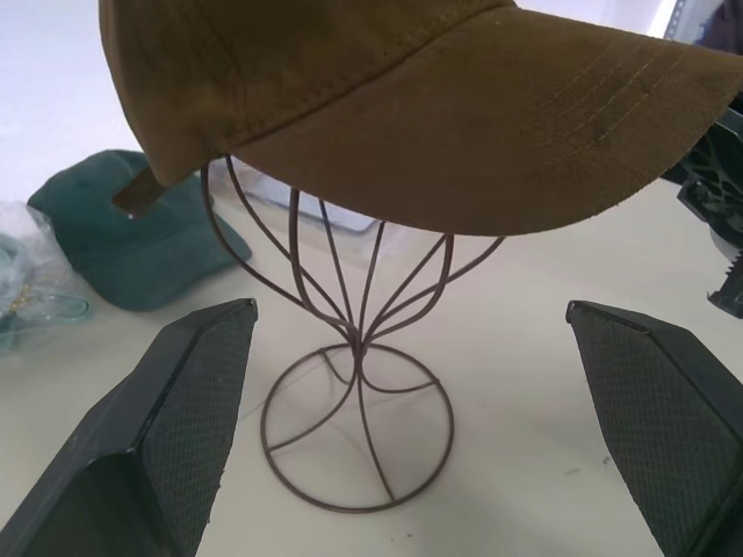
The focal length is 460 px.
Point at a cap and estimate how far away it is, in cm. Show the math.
Position in the image: (383, 93)
Edges: (127, 118), (716, 118)
Size in pixels = 716 - 127 = 589 px
Actual size ≈ 17.0 cm
Distance = focal length × actual size / size in pixels = 460 × 17.0 / 589 = 13.3 cm
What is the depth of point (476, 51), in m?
0.14
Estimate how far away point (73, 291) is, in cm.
40.9
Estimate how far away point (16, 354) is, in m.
0.39
